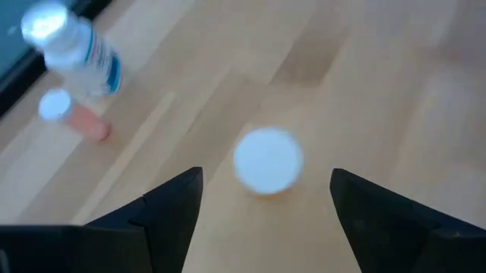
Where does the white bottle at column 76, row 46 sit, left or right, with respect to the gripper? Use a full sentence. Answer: To bring the tool in line with the white bottle at column 76, row 46, nudge it left.
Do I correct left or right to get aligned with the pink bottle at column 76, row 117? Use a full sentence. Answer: Relative to my fingers, the pink bottle at column 76, row 117 is on my left.
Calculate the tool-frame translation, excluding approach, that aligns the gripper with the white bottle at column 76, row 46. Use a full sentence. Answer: It's 15.7 centimeters to the left and 5.9 centimeters up in the gripper's frame.
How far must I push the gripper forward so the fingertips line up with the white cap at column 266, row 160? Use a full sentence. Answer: Projected onto the approach axis, the distance from the fingertips to the white cap at column 266, row 160 comes to 5.2 centimeters.
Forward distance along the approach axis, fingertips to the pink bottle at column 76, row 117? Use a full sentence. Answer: Along where the gripper points, the separation between its tips and the pink bottle at column 76, row 117 is 10.5 centimeters.
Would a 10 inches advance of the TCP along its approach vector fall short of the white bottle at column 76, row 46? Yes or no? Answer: No
